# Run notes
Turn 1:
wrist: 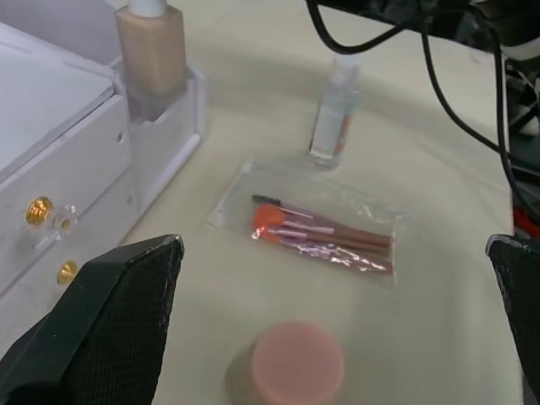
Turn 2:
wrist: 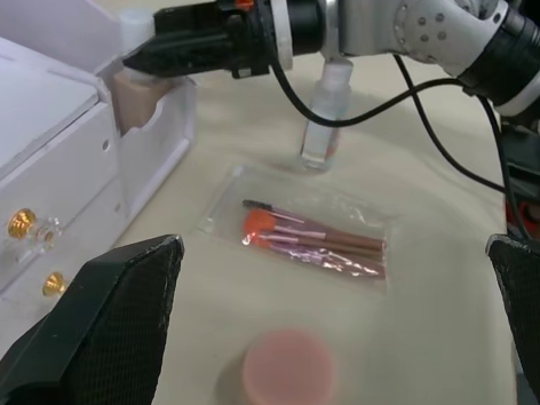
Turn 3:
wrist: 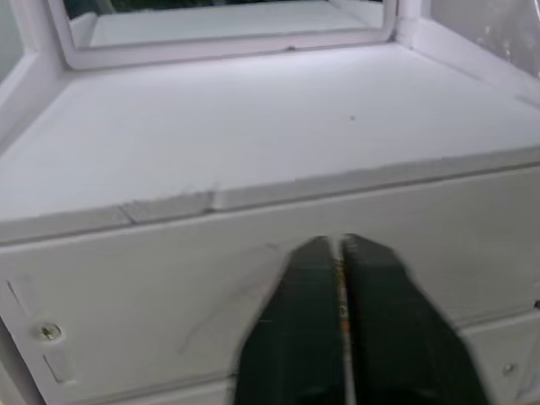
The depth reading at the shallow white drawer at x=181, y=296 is 4.2 inches.
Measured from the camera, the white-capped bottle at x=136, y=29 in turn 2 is 12.4 inches away.
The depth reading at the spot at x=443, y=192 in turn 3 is 4.2 inches.
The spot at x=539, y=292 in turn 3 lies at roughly 5.1 inches from the camera.
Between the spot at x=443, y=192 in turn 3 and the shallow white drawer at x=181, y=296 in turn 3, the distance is 2.6 inches.
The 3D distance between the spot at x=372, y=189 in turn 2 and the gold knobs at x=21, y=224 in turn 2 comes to 11.3 inches.
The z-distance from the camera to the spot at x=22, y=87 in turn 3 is 6.0 inches.
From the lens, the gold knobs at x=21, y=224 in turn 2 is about 8.2 inches away.
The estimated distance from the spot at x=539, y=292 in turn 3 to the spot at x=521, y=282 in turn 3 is 0.4 inches.
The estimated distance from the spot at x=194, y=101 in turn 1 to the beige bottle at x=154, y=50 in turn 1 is 3.0 inches.
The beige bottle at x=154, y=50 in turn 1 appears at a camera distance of 12.4 inches.
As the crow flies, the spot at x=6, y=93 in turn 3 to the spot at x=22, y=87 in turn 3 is 0.4 inches.
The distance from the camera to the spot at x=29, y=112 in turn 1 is 9.4 inches.
